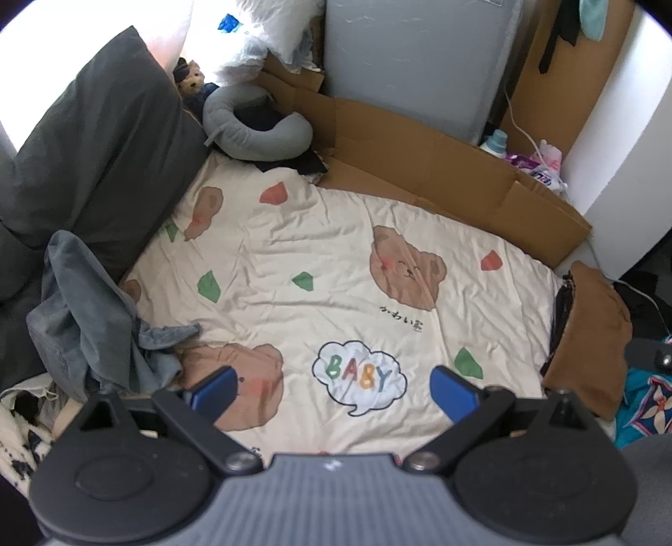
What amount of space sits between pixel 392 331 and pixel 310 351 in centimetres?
17.0

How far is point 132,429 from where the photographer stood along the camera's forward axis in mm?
67

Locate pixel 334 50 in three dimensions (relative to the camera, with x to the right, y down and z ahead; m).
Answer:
(-0.001, -0.630, 0.601)

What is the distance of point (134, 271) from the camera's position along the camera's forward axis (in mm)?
632

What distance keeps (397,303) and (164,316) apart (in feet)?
1.64

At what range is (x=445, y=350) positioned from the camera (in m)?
0.60

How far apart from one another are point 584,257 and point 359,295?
0.63 meters

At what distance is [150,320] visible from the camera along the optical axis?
1.927 feet

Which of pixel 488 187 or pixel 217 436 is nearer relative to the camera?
pixel 217 436

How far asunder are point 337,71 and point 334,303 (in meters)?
0.60

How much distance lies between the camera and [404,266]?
2.265 ft

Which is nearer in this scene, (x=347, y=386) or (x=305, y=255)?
(x=347, y=386)

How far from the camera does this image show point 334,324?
0.62m

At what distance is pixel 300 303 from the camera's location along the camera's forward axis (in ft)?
2.08

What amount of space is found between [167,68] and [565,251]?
110.6 cm

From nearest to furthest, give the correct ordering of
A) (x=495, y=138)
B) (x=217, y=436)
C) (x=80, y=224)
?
(x=217, y=436) < (x=80, y=224) < (x=495, y=138)

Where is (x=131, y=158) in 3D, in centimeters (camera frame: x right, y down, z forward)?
(-43.6, -30.2, 51.0)

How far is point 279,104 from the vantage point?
760 millimetres

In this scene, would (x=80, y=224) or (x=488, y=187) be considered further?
(x=488, y=187)

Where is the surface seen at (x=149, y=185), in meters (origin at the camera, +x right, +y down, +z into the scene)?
(-0.421, -0.261, 0.581)

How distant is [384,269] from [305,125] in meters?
0.45

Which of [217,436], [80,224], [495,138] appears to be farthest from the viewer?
[495,138]

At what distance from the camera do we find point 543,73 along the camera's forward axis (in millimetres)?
547
